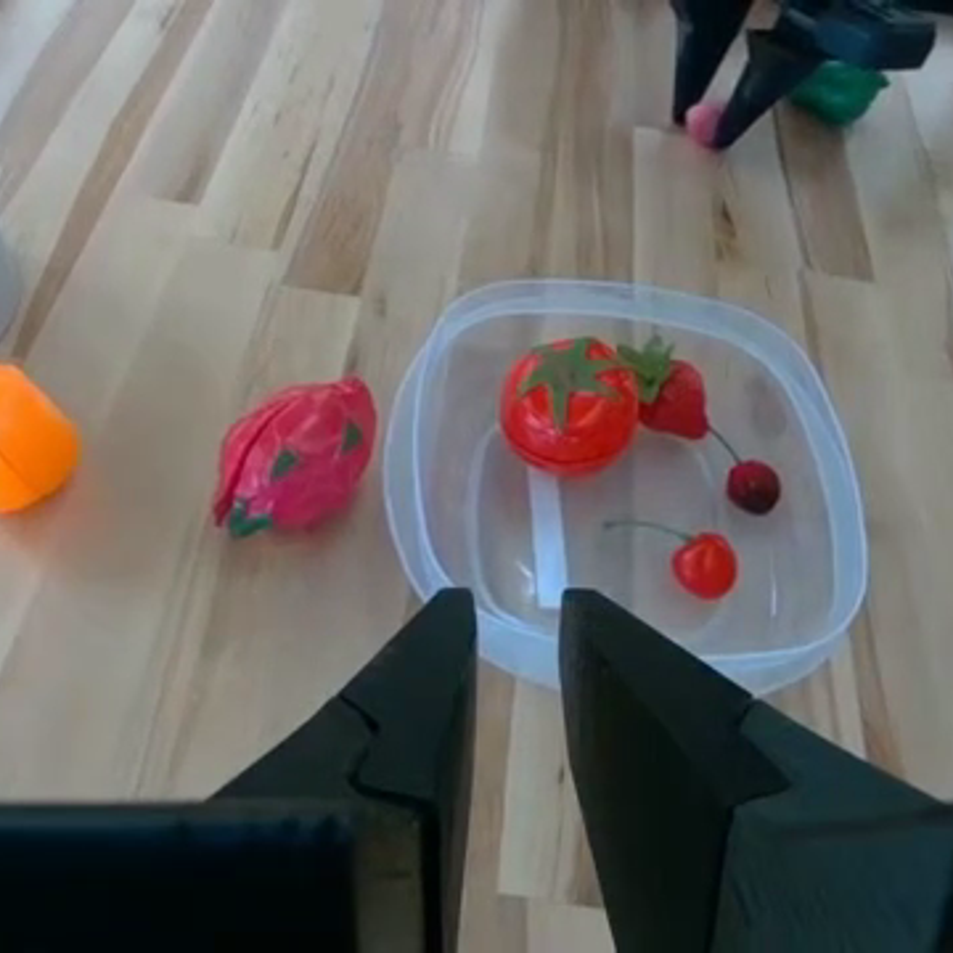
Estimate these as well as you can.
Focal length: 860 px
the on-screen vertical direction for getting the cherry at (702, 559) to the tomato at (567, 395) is up
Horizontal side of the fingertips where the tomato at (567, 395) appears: right
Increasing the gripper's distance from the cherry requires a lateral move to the left.
